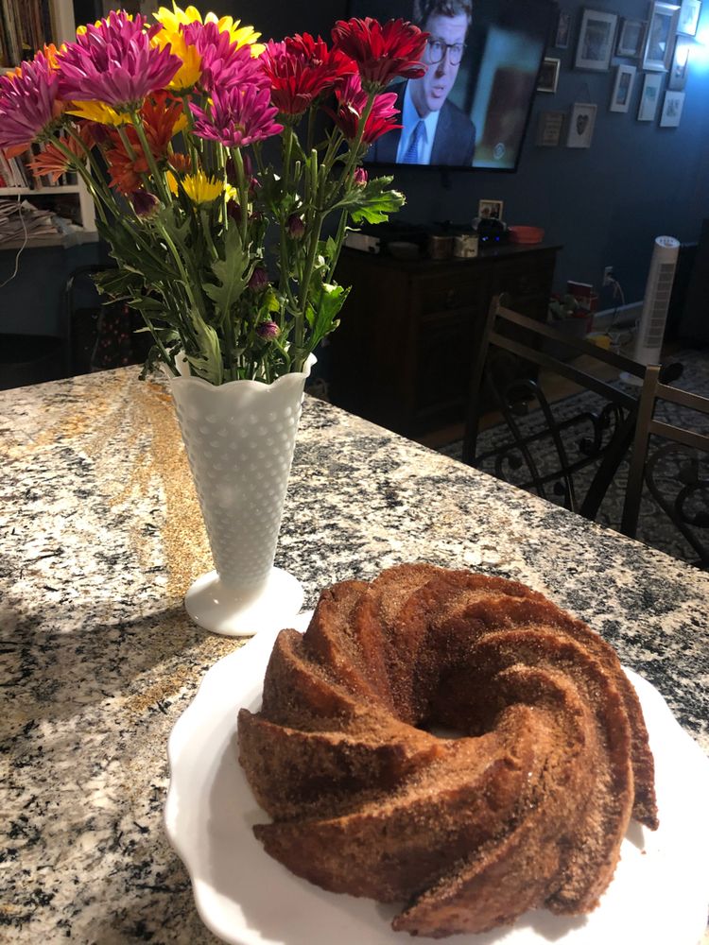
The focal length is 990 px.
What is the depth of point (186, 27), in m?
0.649
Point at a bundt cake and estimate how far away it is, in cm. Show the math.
Location: (434, 777)
Edge pixels: (244, 709), (655, 805)
Size in the image = √((655 − 244)² + (805 − 709)²) = 422 px
Real size ≈ 27.1 cm
Distance = focal length × real size ÷ size in the image = 990 × 27.1 ÷ 422 = 63.6 cm
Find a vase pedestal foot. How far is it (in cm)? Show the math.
Location: (243, 605)
Edge pixels: (185, 608), (302, 601)
Size in the image = √((302 − 185)² + (608 − 601)²) = 117 px
Real size ≈ 9.4 cm
Distance = focal length × real size ÷ size in the image = 990 × 9.4 ÷ 117 = 79.5 cm
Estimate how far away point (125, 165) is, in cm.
66.8
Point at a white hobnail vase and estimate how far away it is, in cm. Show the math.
Location: (242, 497)
Edge pixels: (238, 382), (244, 635)
Size in the image = √((244 − 238)² + (635 − 382)²) = 253 px
Real size ≈ 19.4 cm
Distance = focal length × real size ÷ size in the image = 990 × 19.4 ÷ 253 = 75.9 cm
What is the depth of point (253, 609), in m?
0.797
